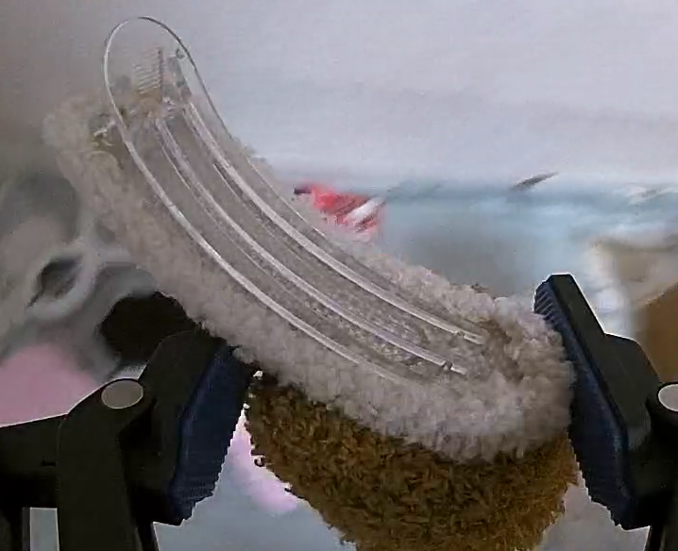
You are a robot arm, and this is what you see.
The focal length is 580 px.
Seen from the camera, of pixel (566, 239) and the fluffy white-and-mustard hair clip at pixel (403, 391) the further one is pixel (566, 239).
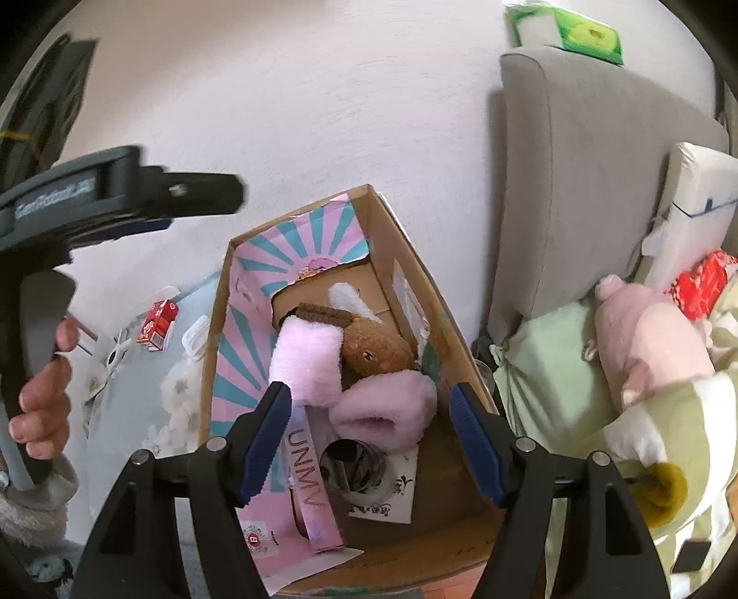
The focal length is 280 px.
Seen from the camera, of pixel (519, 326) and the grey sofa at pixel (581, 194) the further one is pixel (519, 326).
